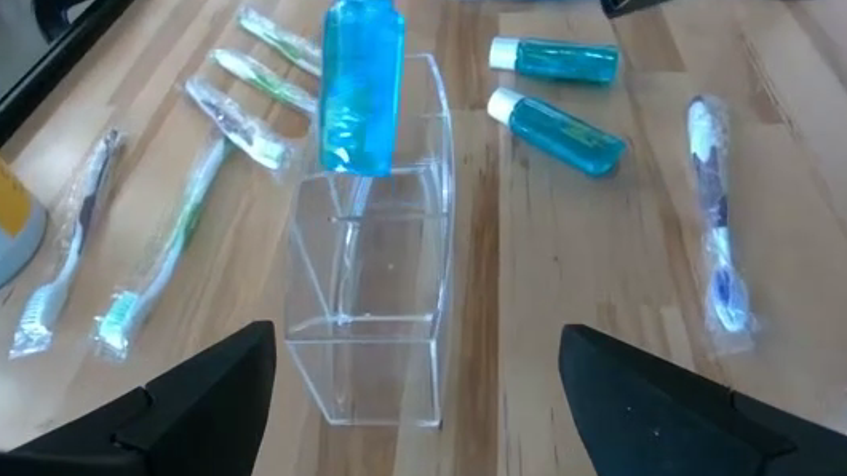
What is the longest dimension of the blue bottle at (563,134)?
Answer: roughly 3.7 in
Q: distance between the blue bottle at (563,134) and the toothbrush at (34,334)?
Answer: roughly 13.4 in
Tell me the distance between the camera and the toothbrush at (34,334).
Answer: roughly 11.7 in
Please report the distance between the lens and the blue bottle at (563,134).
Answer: roughly 12.8 in
